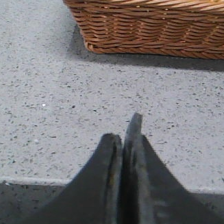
The distance separating the point at 127,119 and the brown wicker basket at 181,18 is roughly 3.9 inches.
Of the brown wicker basket at 181,18 and the point at 104,197, the shallower in depth is the point at 104,197.
The camera sees the point at 127,119 at a depth of 9.2 inches.
Checking the point at 131,169 against the point at 80,41, the farther from the camera turns out to be the point at 80,41.
In camera coordinates, the point at 147,153 has a depth of 4.0 inches.
The distance from the camera to the point at 36,110 is 9.4 inches.
